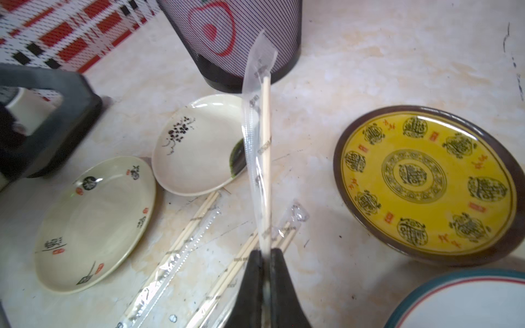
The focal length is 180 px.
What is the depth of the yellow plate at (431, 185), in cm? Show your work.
Real size ≈ 15.2 cm
Edges: (429, 108), (429, 261)
Size in the image = 261 − 108 = 153 px
Depth = focal length × real size ÷ size in the image = 180 × 15.2 ÷ 153 = 17.9 cm
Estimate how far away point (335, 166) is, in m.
0.20
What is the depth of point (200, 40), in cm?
24.0
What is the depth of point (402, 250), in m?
0.15
